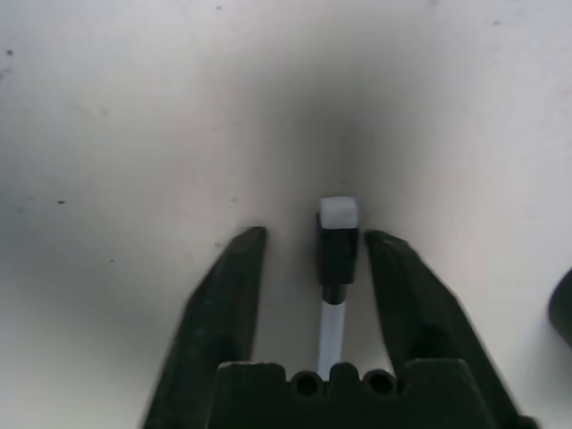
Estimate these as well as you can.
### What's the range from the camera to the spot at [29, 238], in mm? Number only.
115

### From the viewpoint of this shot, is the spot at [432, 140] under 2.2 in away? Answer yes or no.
No.

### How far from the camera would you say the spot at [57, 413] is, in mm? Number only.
163

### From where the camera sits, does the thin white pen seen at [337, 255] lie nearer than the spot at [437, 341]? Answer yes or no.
No.

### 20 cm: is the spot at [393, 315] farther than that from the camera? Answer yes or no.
No.

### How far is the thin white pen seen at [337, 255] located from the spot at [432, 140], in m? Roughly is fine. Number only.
0.04

